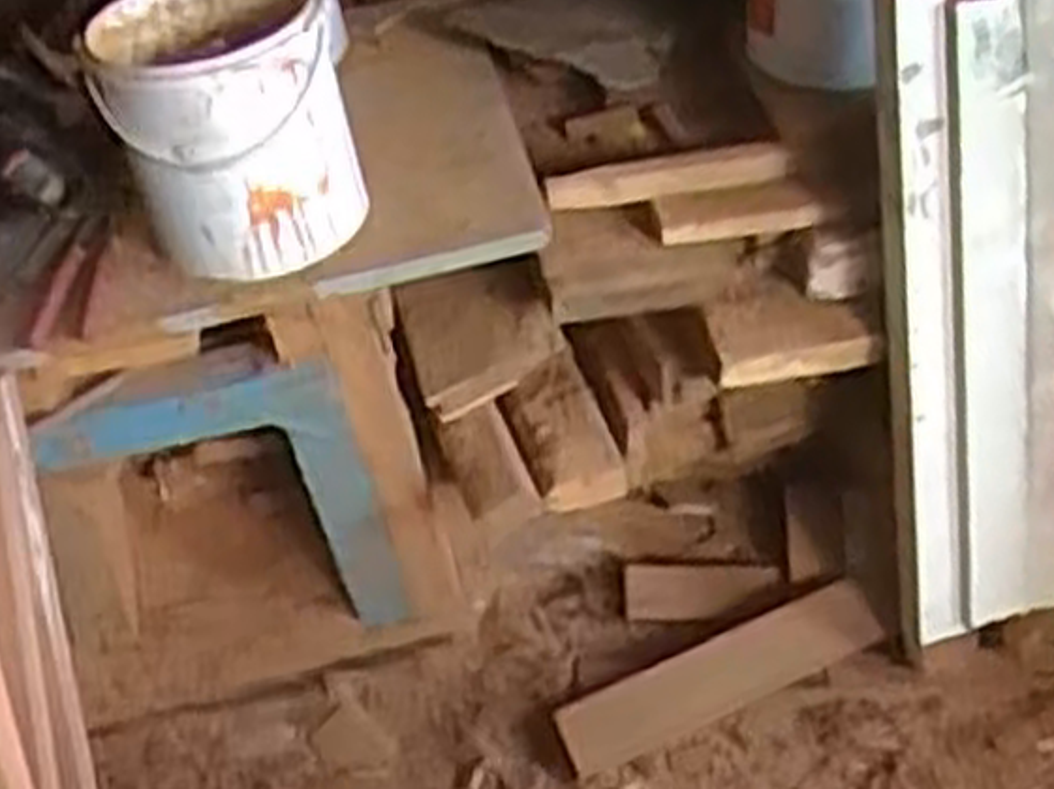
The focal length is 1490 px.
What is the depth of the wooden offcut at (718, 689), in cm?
144.7
